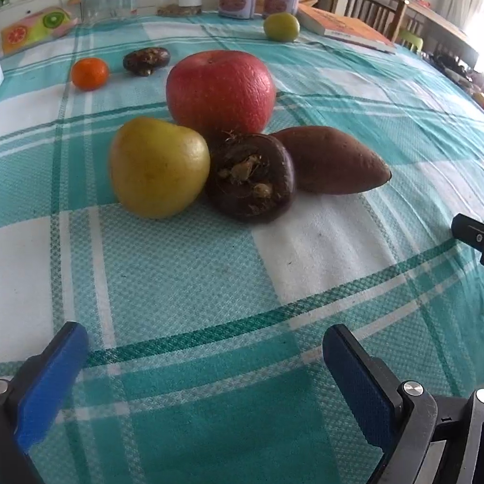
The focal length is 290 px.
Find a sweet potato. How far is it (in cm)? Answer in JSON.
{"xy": [331, 160], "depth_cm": 14.0}
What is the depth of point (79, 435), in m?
0.09
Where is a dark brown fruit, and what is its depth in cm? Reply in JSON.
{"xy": [250, 182], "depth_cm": 13.2}
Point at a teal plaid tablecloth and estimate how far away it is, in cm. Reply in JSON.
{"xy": [189, 270], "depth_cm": 13.3}
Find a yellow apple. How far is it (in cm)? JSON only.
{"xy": [159, 167], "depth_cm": 11.5}
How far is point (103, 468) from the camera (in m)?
0.08
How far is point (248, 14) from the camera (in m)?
0.39
